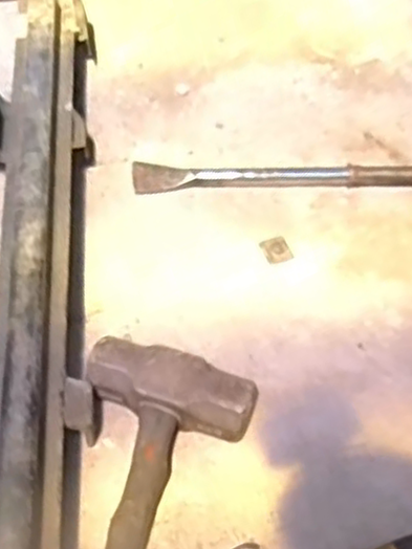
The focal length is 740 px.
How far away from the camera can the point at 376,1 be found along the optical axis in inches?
44.96

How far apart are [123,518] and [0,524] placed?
4.25 inches

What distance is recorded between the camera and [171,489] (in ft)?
2.18

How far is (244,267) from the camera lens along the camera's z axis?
0.82 meters

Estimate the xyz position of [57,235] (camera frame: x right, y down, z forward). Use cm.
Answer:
(-15.0, -3.8, 75.3)

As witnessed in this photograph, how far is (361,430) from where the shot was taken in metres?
0.71

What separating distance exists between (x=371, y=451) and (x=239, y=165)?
395mm

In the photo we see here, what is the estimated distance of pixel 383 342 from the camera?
0.78m

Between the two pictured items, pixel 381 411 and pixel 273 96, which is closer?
pixel 381 411

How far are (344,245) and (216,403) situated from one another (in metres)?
0.29

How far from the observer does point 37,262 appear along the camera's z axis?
70.4cm

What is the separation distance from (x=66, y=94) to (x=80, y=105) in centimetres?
8.2

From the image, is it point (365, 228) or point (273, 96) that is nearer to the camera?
point (365, 228)

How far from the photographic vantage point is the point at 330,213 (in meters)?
0.88

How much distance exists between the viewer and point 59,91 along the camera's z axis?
88.3 cm

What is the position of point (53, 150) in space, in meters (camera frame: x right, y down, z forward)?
(-0.163, -0.129, 0.816)

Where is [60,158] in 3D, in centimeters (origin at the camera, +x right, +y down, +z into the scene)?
(-15.7, -12.1, 81.8)

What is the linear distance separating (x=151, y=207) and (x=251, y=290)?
16.1cm

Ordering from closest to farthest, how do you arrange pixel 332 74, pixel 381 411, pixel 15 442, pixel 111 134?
pixel 15 442 < pixel 381 411 < pixel 111 134 < pixel 332 74

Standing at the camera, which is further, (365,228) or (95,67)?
(95,67)

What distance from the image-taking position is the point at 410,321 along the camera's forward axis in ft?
2.62

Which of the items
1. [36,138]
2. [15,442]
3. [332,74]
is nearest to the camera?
[15,442]

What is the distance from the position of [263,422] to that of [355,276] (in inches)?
8.45
